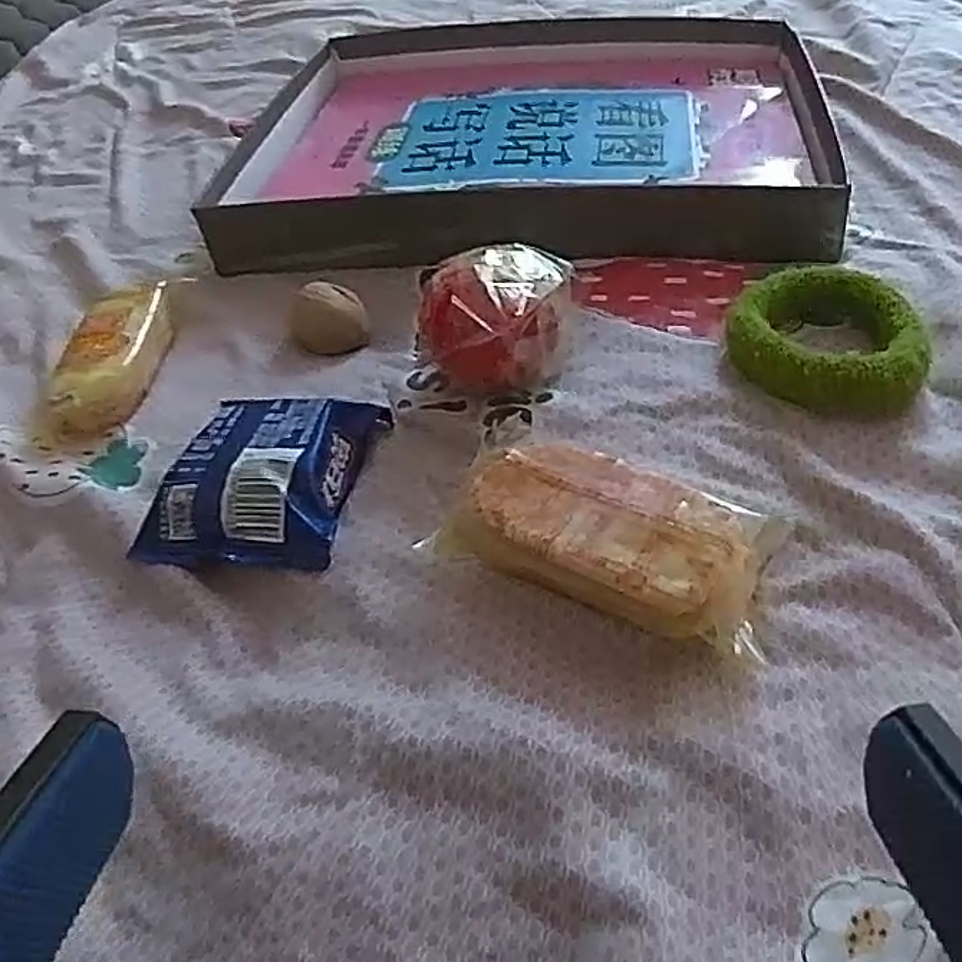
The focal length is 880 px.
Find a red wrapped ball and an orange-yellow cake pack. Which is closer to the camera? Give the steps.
Red wrapped ball: pixel (494, 320), depth ≈ 28.3 cm
Orange-yellow cake pack: pixel (609, 542), depth ≈ 22.9 cm
Compare the depths: 22.9 < 28.3
Closer to the camera: orange-yellow cake pack
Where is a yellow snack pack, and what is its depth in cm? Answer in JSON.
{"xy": [105, 355], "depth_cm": 33.2}
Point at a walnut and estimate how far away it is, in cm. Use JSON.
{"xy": [326, 316], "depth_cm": 35.4}
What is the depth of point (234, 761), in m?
0.215
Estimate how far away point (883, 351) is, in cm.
27.9
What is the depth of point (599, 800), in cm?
19.6
